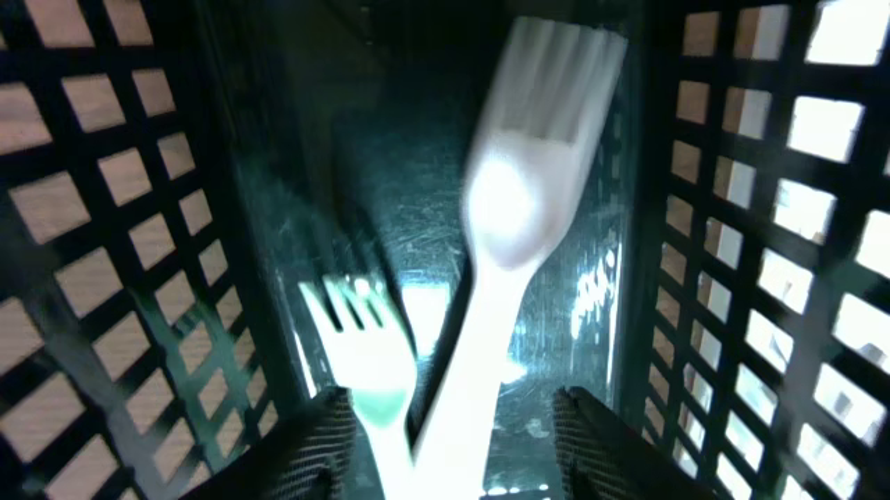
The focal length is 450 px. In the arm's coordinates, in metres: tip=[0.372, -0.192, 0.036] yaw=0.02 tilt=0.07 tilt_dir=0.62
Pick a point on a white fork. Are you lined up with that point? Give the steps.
White fork: pixel (543, 120)
Going straight down, the gripper lands at: (437, 315)
Offset right in the image ~ 0.024 m
Offset up in the image ~ 0.056 m
Image right, in the arm's axes = (cos(yaw), sin(yaw)) = (cos(0.02), sin(0.02)) = (1.000, 0.020)
Image up, in the arm's axes = (-sin(yaw), cos(yaw)) = (-0.020, 1.000)
Move = offset right * image right + offset up * image up = 0.024 * (1.000, 0.020) + 0.056 * (-0.020, 1.000) = (0.023, 0.056) m
Target = tip + move = (0.372, -0.192) + (0.023, 0.056) = (0.395, -0.136) m
Length of the move = sqrt(0.023**2 + 0.056**2) = 0.061 m
Lined up (within 0.02 m)? 0.061 >= 0.02, so no
